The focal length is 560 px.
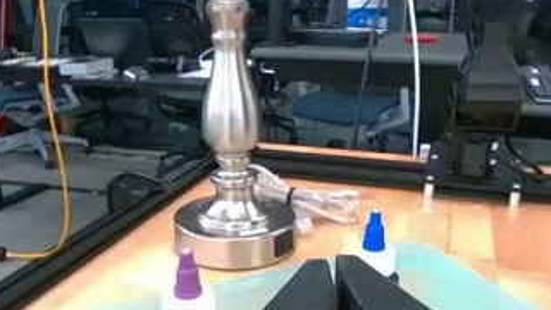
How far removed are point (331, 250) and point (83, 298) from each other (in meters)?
0.238

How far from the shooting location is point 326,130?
2089 mm

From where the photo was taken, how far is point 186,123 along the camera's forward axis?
2988 mm

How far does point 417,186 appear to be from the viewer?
73.1cm

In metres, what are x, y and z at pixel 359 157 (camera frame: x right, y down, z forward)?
(0.117, 0.004, 0.782)

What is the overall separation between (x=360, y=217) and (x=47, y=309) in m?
0.346

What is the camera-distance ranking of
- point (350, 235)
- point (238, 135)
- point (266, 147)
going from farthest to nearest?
point (266, 147) → point (350, 235) → point (238, 135)

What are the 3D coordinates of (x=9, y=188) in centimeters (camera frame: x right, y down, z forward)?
(-128.3, 16.4, 269.3)

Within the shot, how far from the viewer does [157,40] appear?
2359 mm

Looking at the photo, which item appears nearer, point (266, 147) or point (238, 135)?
point (238, 135)

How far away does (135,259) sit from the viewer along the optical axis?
535 millimetres

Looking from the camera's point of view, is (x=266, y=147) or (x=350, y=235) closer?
(x=350, y=235)

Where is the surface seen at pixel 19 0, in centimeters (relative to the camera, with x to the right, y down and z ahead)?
(-141.9, -85.3, 315.3)

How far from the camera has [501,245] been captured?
567 mm

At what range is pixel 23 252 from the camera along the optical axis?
6.833ft

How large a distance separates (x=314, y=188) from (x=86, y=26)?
187.2 cm

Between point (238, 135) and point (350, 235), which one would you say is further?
point (350, 235)

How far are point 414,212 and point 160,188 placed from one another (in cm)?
30.2

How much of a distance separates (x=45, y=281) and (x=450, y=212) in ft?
1.455

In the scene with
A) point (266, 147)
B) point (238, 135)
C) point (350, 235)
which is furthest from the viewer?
point (266, 147)

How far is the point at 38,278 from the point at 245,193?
0.201 meters

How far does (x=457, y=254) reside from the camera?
21.59 inches

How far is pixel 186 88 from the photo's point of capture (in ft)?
6.656
